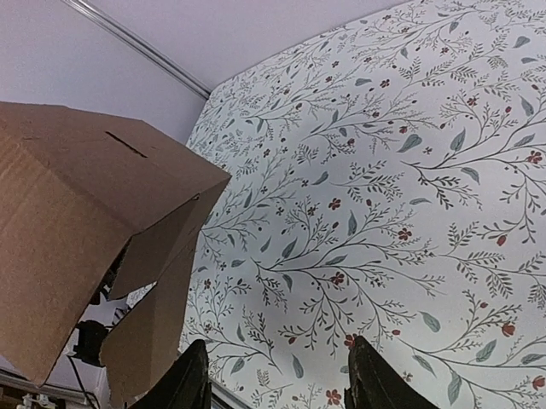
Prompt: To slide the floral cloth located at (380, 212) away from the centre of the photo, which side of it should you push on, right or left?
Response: Left.

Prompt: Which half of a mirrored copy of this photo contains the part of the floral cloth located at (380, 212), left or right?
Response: Left.

